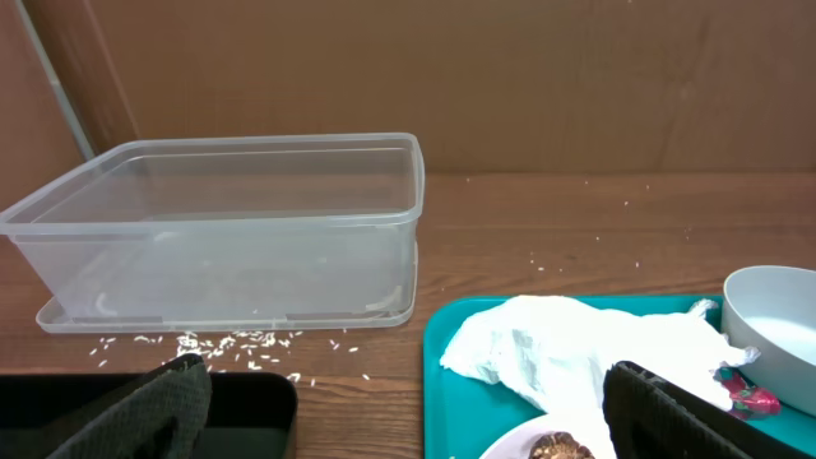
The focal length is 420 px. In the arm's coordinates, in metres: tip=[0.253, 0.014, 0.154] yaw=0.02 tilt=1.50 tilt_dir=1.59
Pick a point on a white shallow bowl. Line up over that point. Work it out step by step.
White shallow bowl: at (769, 307)
Going straight down, the gripper lands: below the picture
Error right in the picture: about 0.281 m
Error up in the picture: about 0.183 m
Picture right, in the arm's axes = (cos(yaw), sin(yaw)) = (cos(0.02), sin(0.02)) = (1.000, 0.020)
Picture up, in the arm's axes = (-sin(yaw), cos(yaw)) = (-0.020, 1.000)
Move = error right * picture right + error up * picture up = 0.281 * (1.000, 0.020) + 0.183 * (-0.020, 1.000) = (0.277, 0.189) m
Target = tip + move = (0.253, 0.014) + (0.277, 0.189) = (0.530, 0.203) m
Distance to move = sqrt(0.277^2 + 0.189^2) = 0.335 m
Lined up before the move (within 0.02 m)? 0.335 >= 0.02, so no
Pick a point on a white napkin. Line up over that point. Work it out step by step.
White napkin: at (542, 344)
Going straight down, the gripper lands: below the picture
Error right in the picture: about 0.084 m
Error up in the picture: about 0.126 m
Picture right, in the arm's axes = (cos(yaw), sin(yaw)) = (cos(0.02), sin(0.02)) = (1.000, 0.020)
Picture up, in the arm's axes = (-sin(yaw), cos(yaw)) = (-0.020, 1.000)
Move = error right * picture right + error up * picture up = 0.084 * (1.000, 0.020) + 0.126 * (-0.020, 1.000) = (0.081, 0.128) m
Target = tip + move = (0.253, 0.014) + (0.081, 0.128) = (0.334, 0.142) m
Distance to move = sqrt(0.081^2 + 0.128^2) = 0.151 m
Lined up before the move (within 0.02 m)? 0.151 >= 0.02, so no
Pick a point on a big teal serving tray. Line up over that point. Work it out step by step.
Big teal serving tray: at (474, 409)
Going straight down, the gripper lands: below the picture
Error right in the picture: about 0.041 m
Error up in the picture: about 0.108 m
Picture right, in the arm's axes = (cos(yaw), sin(yaw)) = (cos(0.02), sin(0.02)) = (1.000, 0.020)
Picture up, in the arm's axes = (-sin(yaw), cos(yaw)) = (-0.020, 1.000)
Move = error right * picture right + error up * picture up = 0.041 * (1.000, 0.020) + 0.108 * (-0.020, 1.000) = (0.039, 0.109) m
Target = tip + move = (0.253, 0.014) + (0.039, 0.109) = (0.292, 0.123) m
Distance to move = sqrt(0.039^2 + 0.109^2) = 0.116 m
Lined up before the move (within 0.02 m)? 0.116 >= 0.02, so no
